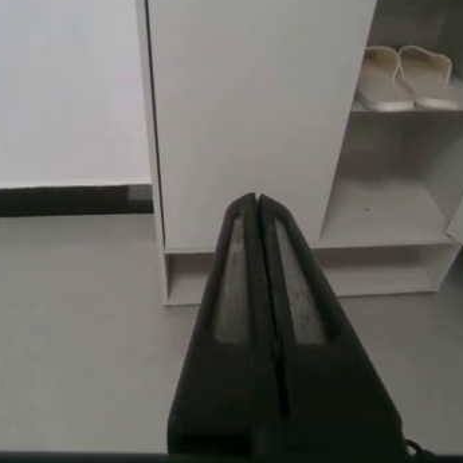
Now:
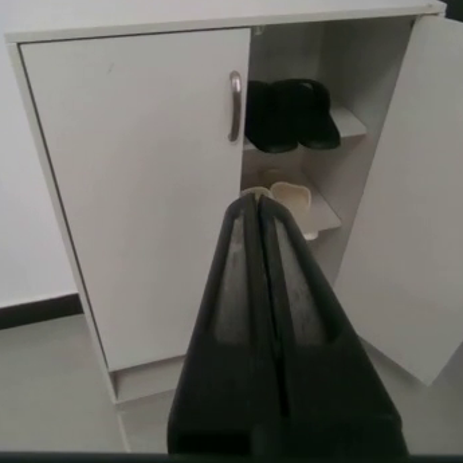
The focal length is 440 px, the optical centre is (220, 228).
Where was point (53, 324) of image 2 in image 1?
[110, 217]
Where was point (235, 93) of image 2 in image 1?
out of view
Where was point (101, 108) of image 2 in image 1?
out of view
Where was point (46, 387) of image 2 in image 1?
[93, 277]
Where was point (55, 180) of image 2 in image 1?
out of view
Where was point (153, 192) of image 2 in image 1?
out of view
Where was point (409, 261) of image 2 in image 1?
out of view
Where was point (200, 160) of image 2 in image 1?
out of view
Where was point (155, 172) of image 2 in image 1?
out of view
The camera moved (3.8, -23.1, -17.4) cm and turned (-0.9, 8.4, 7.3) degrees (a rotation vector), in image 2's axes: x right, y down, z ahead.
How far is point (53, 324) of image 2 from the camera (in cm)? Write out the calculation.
Same point in image 1: (110, 217)
Lens distortion: small
Corrected for the turn = (110, 217) rotated by (0.9, -8.4, -7.3) degrees = (37, 228)
Shift in y = 228 - 324 = -96 px
Pixels from centre = 228 - 228 = 0 px
Depth = (focal length × move down - pixels from centre × move ahead) / shift = (440 × (-23.1) - 0 × (-17.4)) / (-96) = (-10164 - 0) / (-96) = -10164 / (-96) = 105.9 cm
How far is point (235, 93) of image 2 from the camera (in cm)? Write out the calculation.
Same point in image 1: out of view, so can't triangulate
Depth ≈ 51.1 cm
